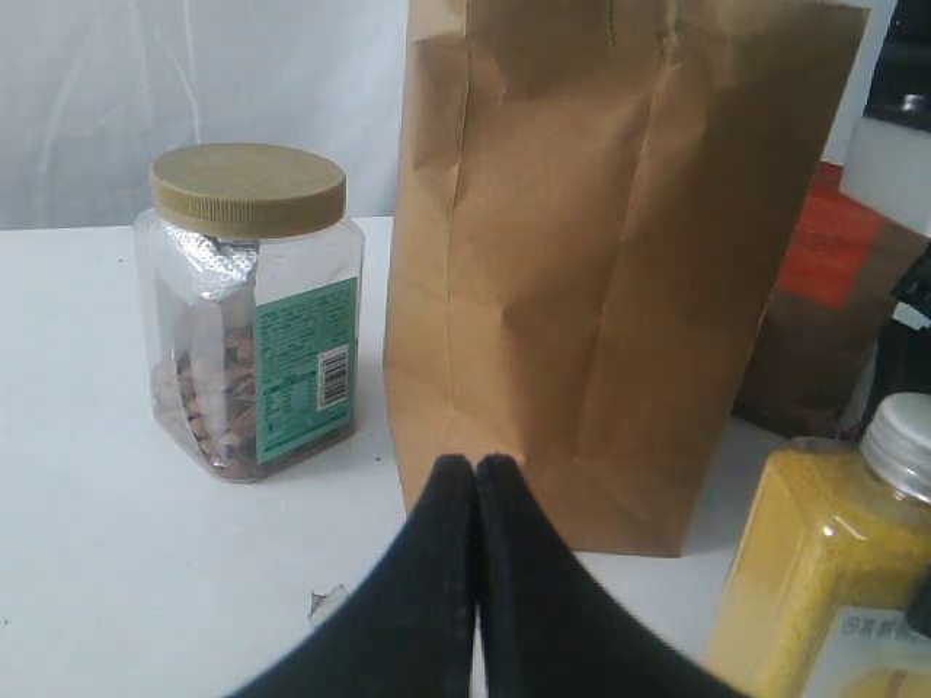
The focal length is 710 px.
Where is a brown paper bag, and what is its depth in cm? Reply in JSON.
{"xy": [608, 156], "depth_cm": 27.0}
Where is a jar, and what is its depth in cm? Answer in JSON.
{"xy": [250, 250], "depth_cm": 33.6}
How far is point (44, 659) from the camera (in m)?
0.287
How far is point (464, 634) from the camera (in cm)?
7.0
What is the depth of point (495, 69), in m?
0.263
